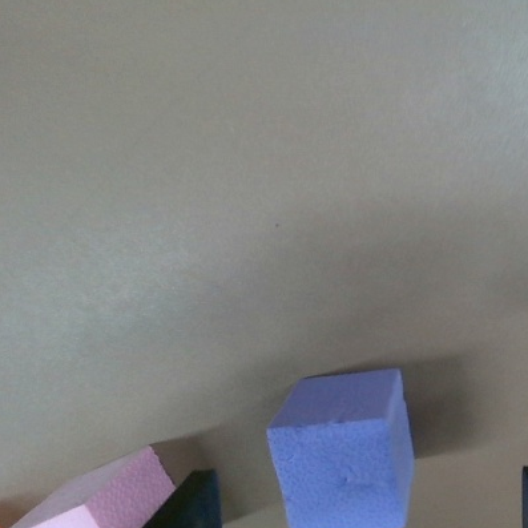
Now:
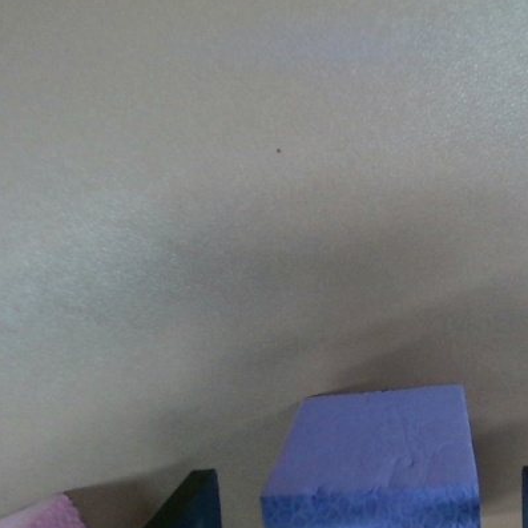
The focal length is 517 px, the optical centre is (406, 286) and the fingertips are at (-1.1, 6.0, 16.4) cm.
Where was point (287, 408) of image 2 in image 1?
[290, 386]
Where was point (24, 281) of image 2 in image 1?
[125, 309]
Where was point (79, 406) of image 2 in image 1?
[158, 387]
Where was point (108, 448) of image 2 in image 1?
[177, 415]
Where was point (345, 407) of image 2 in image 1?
[325, 382]
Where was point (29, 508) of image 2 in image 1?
[127, 456]
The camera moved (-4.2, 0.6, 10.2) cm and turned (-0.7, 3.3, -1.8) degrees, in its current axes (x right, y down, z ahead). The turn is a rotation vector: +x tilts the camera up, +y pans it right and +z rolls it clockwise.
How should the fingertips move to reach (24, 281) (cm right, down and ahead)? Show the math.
Match in image 1: (125, 309)
Lens distortion: small
Without the rotation = (125, 309) rotated by (0.7, -3.3, 1.8) degrees = (85, 294)
Disparity in x = 85 - 24 = 61 px
Pixels from centre = 85 - 406 = -321 px
Depth = (focal length × move right - pixels from centre × move ahead) / disparity = (517 × (-4.2) - (-321) × 10.2) / 61 = (-2171.4 - (-3274.2)) / 61 = 1102.8 / 61 = 18.1 cm
Right of the camera ≈ -13.6 cm
Down from the camera ≈ -0.2 cm
Offset = (right, down, depth) - fingertips = (-13.6, -0.2, 18.1) - (-1.1, 6.0, 16.4) = (-12.5, -6.2, 1.7) cm
Is that point where the fingertips would close? no
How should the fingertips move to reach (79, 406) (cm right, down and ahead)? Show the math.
Match in image 1: (158, 387)
Lens distortion: small
Without the rotation = (158, 387) rotated by (0.7, -3.3, 1.8) degrees = (118, 375)
Disparity in x = 118 - 79 = 39 px
Pixels from centre = 118 - 406 = -288 px
Depth = (focal length × move right - pixels from centre × move ahead) / disparity = (517 × (-4.2) - (-288) × 10.2) / 39 = (-2171.4 - (-2937.6)) / 39 = 766.2 / 39 = 19.6 cm
Right of the camera = (x - centre x) × depth / focal length = (79 - 406) × 19.6 / 517 = -12.4 cm
Down from the camera = (y - centre y) × depth / focal length = (406 - 286) × 19.6 / 517 = 4.5 cm
Offset = (right, down, depth) - fingertips = (-12.4, 4.5, 19.6) - (-1.1, 6.0, 16.4) = (-11.3, -1.5, 3.2) cm
Is that point where the fingertips would close? no
